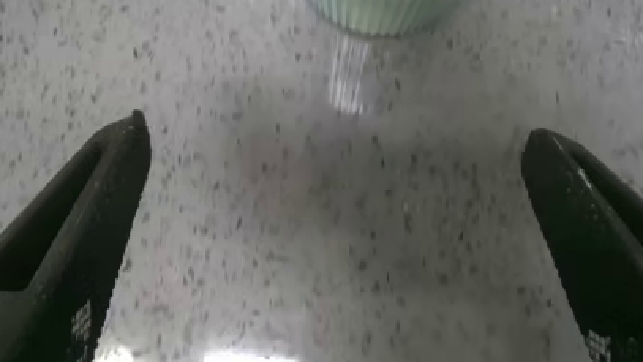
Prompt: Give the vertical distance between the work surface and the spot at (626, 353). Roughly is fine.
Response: about 0.11 m

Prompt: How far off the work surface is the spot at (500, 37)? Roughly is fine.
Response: about 0.00 m

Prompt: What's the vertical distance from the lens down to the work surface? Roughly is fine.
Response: about 0.21 m

